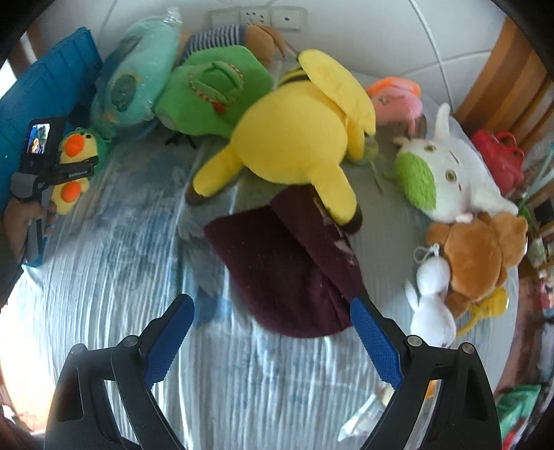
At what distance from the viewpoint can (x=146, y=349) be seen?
2.50 inches

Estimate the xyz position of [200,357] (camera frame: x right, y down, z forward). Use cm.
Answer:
(-9.1, 14.8, 22.0)

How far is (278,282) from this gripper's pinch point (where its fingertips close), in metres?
0.106

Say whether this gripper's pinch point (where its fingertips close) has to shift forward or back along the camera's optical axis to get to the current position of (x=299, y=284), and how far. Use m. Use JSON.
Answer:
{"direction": "forward", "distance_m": 0.104}

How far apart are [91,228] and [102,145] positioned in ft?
0.585

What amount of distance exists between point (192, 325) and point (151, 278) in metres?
0.087

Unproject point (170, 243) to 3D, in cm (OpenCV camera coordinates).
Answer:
(-14.3, 1.0, 26.9)

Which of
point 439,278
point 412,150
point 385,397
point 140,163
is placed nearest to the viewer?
point 385,397

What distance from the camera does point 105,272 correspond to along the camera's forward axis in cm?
25.0

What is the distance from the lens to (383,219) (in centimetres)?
28.8

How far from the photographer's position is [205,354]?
22.1 cm

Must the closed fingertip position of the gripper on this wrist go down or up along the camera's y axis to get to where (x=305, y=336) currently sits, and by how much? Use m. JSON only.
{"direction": "down", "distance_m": 0.079}

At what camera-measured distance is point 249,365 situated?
0.720 ft

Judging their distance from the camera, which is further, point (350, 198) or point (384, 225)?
point (384, 225)

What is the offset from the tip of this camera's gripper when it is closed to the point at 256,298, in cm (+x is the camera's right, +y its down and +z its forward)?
(-2.1, 3.3, 10.2)

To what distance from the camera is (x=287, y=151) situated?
21.3 cm

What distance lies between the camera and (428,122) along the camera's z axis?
385 mm

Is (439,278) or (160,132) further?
(160,132)

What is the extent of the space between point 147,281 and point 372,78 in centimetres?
71.9

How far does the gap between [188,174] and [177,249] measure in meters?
0.123

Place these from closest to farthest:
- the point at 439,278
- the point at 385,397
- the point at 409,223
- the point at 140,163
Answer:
the point at 385,397, the point at 439,278, the point at 409,223, the point at 140,163

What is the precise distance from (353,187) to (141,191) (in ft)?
1.119

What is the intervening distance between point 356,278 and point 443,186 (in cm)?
18.1

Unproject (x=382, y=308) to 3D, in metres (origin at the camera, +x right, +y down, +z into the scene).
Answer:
(0.143, 0.096, 0.245)

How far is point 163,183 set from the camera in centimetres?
30.2

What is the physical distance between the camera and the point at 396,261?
267 millimetres

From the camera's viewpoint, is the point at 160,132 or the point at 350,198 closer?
the point at 350,198
